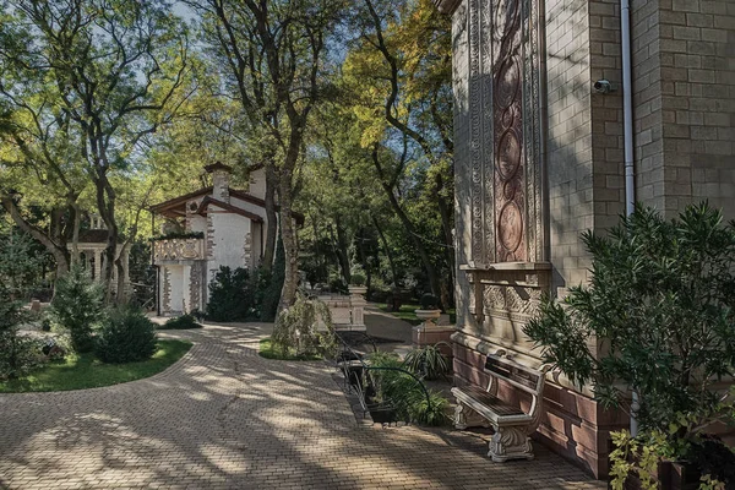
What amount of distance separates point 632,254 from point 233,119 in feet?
69.7

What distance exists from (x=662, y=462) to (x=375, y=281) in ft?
113

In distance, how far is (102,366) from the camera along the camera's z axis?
13.0 m

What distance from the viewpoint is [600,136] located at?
600 cm

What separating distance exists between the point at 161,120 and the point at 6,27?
22.3 feet

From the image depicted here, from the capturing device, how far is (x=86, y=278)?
49.7 feet

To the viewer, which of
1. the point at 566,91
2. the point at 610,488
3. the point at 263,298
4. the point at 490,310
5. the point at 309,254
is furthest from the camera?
the point at 309,254

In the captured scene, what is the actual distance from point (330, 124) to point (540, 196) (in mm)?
15491

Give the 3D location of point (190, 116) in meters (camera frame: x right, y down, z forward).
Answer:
(-8.91, -6.45, 24.83)

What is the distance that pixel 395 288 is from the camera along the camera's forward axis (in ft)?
105

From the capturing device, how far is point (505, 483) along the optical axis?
18.5 ft

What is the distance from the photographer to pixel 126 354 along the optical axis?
13508 millimetres

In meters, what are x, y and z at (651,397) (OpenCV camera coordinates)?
(2.34, 1.26, 4.07)

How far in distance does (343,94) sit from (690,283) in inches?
613

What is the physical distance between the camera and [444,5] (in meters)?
11.0

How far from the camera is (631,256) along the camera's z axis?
3.99 m

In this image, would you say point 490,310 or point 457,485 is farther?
point 490,310

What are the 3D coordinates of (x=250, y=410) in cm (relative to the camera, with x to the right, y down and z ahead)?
(-216, 306, 910)

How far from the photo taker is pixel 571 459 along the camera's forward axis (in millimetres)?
6188

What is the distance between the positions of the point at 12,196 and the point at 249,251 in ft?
39.4

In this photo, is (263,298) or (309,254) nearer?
(263,298)

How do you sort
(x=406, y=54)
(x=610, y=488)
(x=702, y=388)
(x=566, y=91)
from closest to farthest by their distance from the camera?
1. (x=702, y=388)
2. (x=610, y=488)
3. (x=566, y=91)
4. (x=406, y=54)

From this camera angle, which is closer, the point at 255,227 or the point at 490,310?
the point at 490,310
